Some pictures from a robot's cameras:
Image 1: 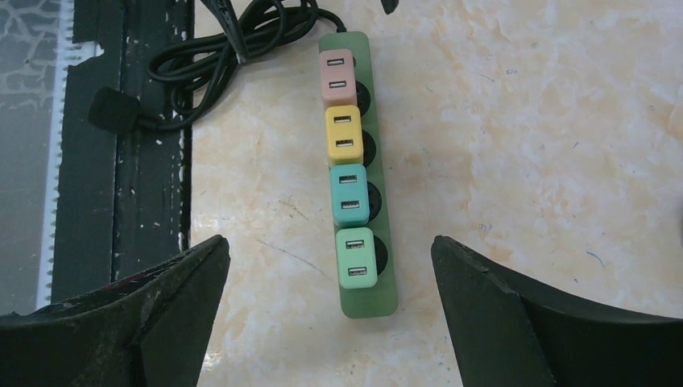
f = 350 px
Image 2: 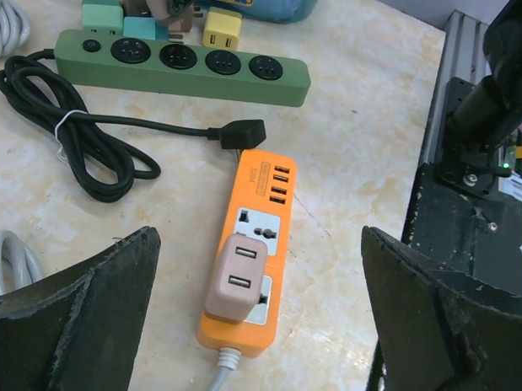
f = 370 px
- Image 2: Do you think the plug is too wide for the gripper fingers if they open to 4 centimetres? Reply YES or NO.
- NO.
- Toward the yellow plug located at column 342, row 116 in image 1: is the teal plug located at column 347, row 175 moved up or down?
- Up.
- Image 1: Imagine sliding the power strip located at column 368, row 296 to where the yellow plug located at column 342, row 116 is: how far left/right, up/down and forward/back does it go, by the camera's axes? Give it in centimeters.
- Left 2.1 centimetres / up 13.7 centimetres / back 2.6 centimetres.
